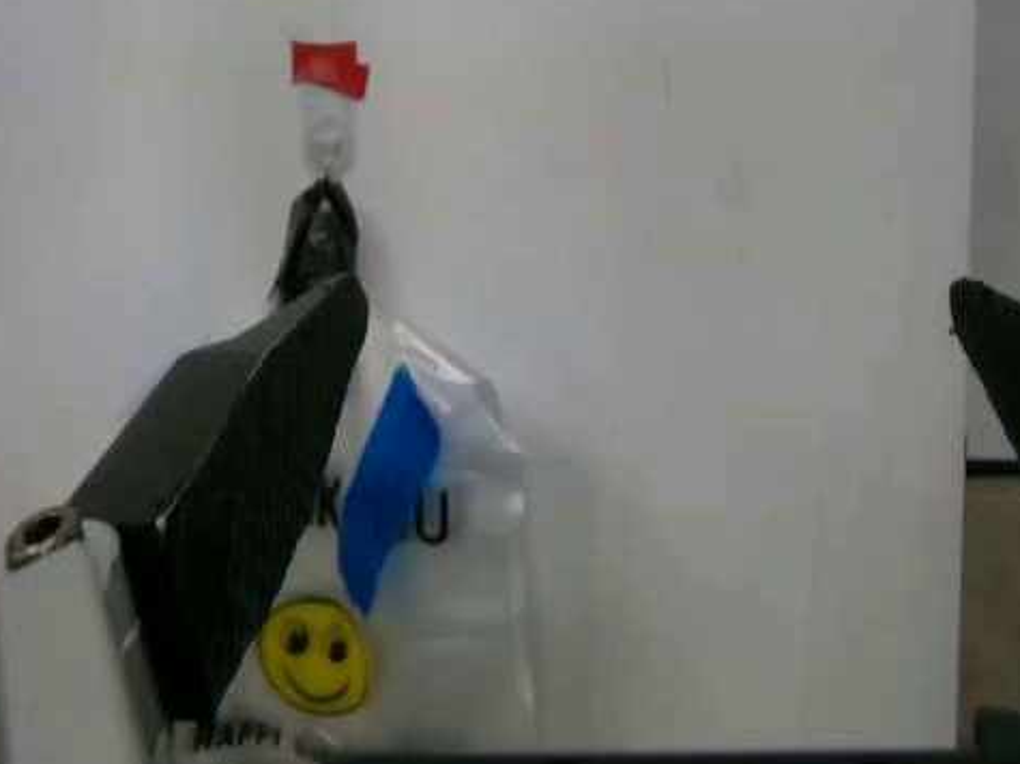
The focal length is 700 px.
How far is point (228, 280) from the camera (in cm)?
53.3
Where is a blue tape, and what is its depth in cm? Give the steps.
Location: (404, 441)
Edges: (356, 478), (417, 503)
Span in pixels = sqrt((417 - 356)**2 + (503 - 478)**2) = 66 px
Physical span ~ 4.6 cm
Distance from the camera = focal length * physical span / span in pixels = 700 * 4.6 / 66 = 48.8 cm
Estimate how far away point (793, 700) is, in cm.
55.3
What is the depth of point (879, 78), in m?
0.553
